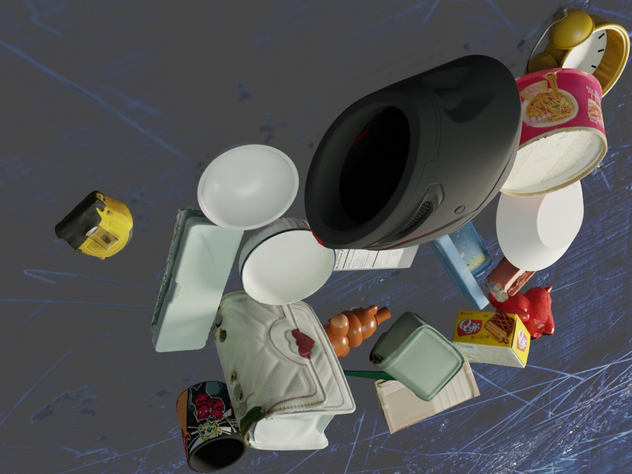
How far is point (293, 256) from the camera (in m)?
0.71
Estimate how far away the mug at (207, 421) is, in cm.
88.3
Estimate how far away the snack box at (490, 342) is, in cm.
100.4
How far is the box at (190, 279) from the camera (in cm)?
72.9
